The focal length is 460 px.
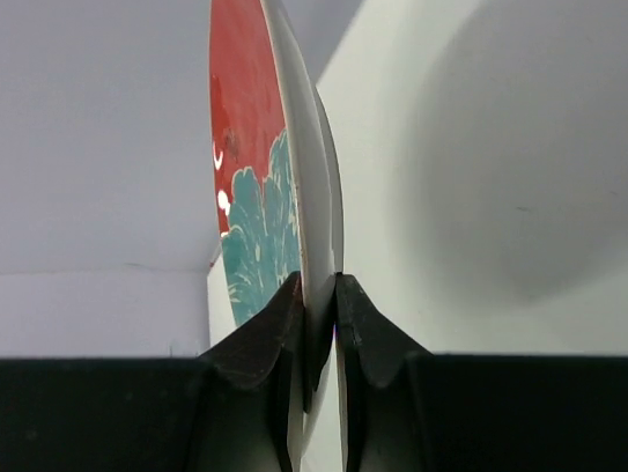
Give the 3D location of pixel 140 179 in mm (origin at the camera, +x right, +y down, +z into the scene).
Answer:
(-268, -87, 704)

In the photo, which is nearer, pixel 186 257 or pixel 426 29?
pixel 426 29

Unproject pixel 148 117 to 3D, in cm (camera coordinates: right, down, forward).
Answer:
(-20.6, -14.8, 56.5)

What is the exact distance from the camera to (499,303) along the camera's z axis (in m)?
0.24

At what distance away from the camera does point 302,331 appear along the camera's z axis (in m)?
0.12

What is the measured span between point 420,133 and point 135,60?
32.9cm

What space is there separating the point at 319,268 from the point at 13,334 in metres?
1.04

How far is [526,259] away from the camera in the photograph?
0.22 meters

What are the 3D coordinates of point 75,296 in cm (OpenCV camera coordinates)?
(-52.3, 13.3, 100.8)

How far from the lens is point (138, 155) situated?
2.103ft

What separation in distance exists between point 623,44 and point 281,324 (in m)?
0.18

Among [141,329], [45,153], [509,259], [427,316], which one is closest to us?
[509,259]

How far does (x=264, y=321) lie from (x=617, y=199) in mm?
157

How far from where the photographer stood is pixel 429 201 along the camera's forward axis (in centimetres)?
29.3

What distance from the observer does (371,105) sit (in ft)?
1.21

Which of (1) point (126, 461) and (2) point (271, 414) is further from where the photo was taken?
(2) point (271, 414)

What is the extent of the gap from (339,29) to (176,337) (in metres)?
0.82

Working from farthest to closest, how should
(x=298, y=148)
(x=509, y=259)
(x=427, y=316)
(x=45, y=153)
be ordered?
(x=45, y=153), (x=427, y=316), (x=509, y=259), (x=298, y=148)

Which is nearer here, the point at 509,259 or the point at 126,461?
the point at 126,461

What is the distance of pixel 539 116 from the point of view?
214 millimetres

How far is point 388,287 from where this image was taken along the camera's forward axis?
0.34 meters

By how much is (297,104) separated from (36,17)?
412 mm

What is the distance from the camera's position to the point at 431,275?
28.9 cm
